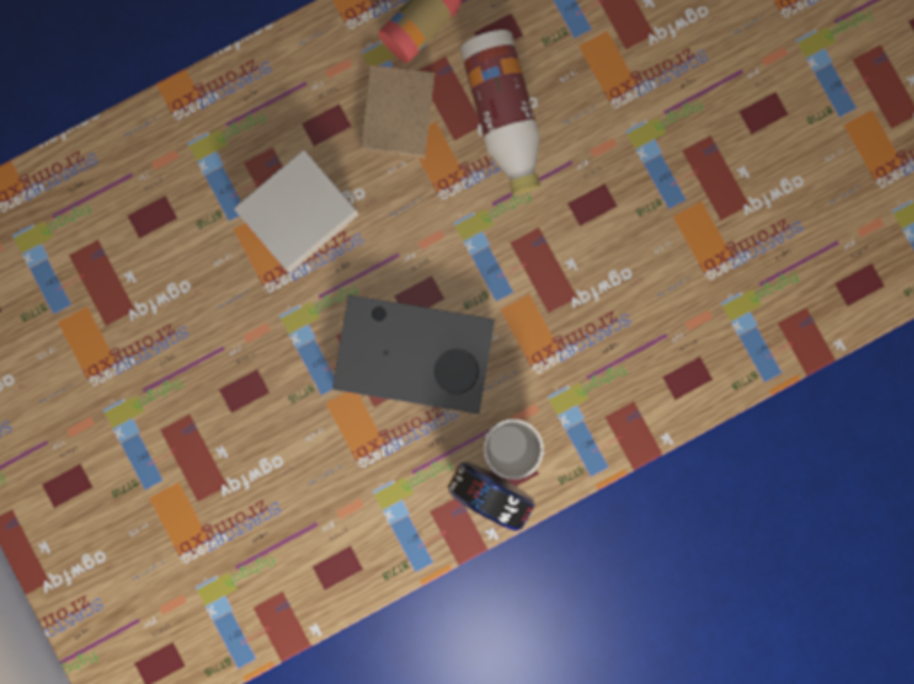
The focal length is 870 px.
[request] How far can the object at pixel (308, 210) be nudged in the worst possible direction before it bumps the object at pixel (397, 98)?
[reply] Around 1.8 inches.
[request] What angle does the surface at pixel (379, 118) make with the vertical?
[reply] Around 90°.
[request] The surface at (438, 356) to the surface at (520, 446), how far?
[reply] Around 5.1 inches.
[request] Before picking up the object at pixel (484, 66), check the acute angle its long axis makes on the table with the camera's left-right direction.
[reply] Around 75°.
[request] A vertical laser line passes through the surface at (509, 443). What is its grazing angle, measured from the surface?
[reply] Around 90°.
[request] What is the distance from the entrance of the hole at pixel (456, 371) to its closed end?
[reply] Around 0.8 inches.
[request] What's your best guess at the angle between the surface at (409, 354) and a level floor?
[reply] Around 0°.
